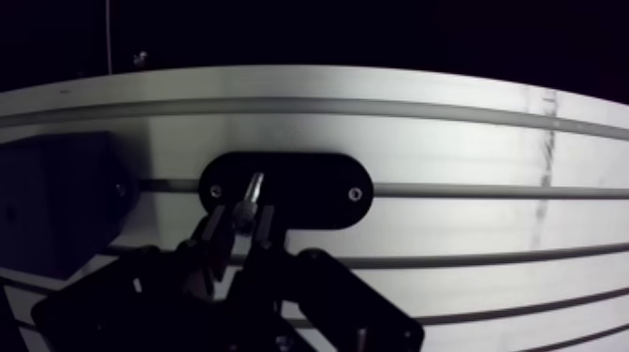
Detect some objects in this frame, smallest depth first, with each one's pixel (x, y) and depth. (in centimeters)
- dark blue box: [64, 198], 16.3 cm
- black oval plate: [310, 191], 20.7 cm

